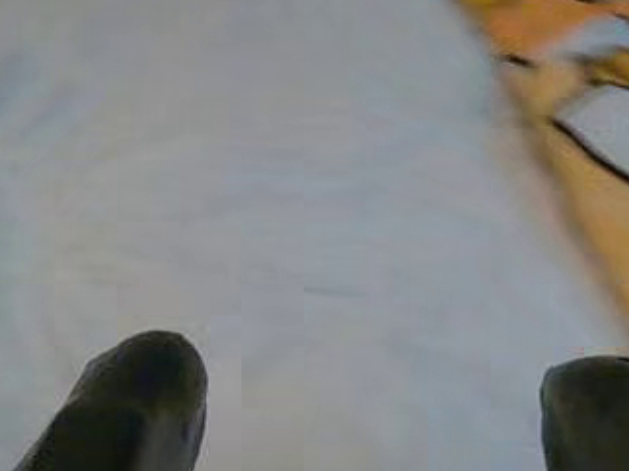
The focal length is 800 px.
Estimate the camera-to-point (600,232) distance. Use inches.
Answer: Somewhere near 14 in.
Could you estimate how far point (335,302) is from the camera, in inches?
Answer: Looks like 13 in.
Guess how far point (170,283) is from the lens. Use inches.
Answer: Estimated at 14 in.
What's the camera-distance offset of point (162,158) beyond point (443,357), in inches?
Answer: Point (162,158) is farther by 5 in.
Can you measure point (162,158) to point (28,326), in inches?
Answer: Roughly 6 in.
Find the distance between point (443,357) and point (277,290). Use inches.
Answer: Looks like 3 in.
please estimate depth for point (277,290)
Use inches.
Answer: It's roughly 14 in from the lens.
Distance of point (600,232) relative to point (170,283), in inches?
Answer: roughly 8 in
